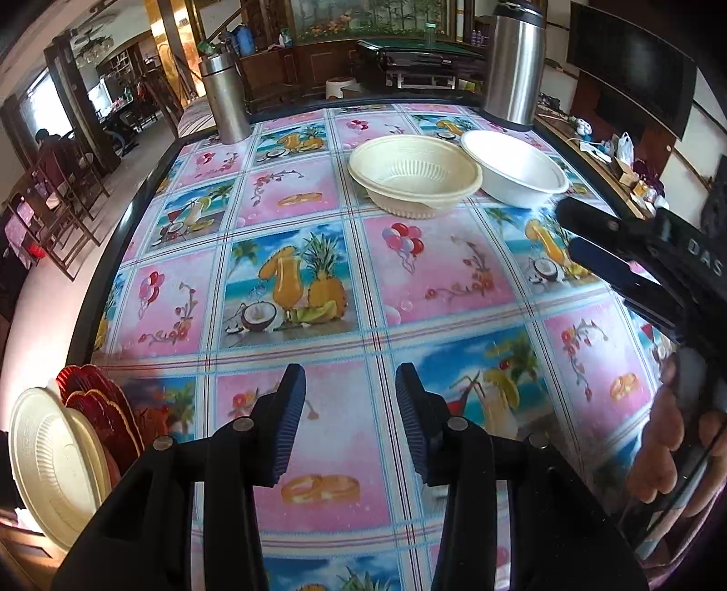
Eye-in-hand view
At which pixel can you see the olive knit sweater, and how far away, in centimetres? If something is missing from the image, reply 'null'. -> null
